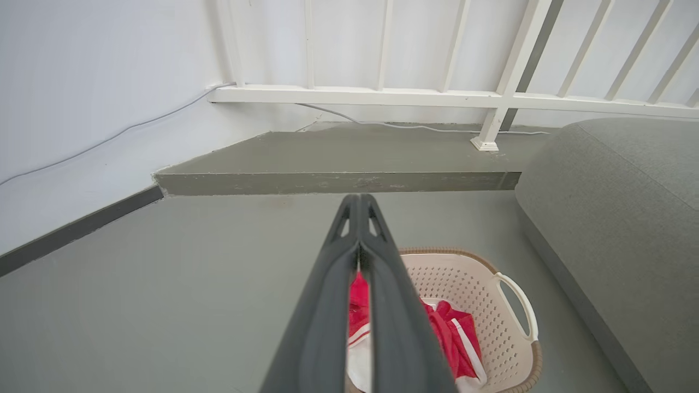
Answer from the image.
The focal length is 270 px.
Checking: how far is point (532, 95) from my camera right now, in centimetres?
81.7 centimetres

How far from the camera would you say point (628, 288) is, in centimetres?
38.1 centimetres

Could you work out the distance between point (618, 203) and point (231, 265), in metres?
0.735 metres

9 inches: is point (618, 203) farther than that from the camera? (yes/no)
yes

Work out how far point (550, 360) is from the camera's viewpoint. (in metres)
0.460 metres

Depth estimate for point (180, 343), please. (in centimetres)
46.2 centimetres

